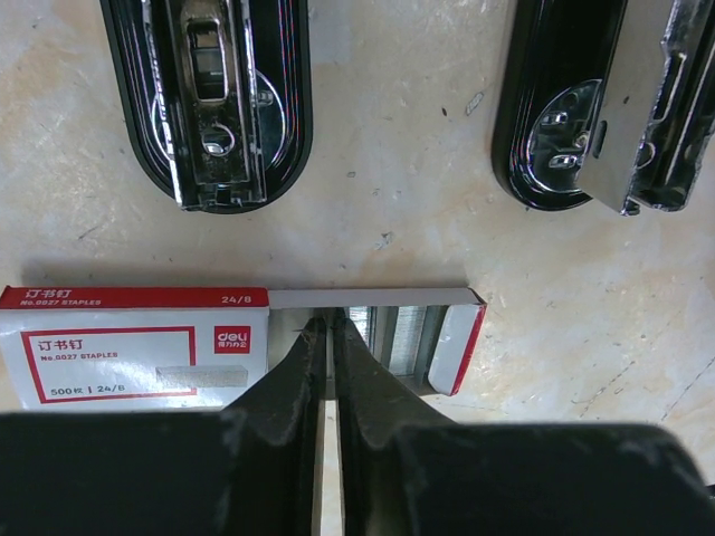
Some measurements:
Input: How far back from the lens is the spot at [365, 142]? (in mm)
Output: Around 122 mm.
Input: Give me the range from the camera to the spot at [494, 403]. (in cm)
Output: About 19 cm from the camera.
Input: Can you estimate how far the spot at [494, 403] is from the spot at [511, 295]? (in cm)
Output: My estimate is 5 cm.
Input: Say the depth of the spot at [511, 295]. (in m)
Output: It's roughly 0.16 m from the lens.
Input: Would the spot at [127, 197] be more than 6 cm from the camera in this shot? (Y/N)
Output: Y
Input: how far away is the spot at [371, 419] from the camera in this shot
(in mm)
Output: The camera is 75 mm from the spot at [371, 419].
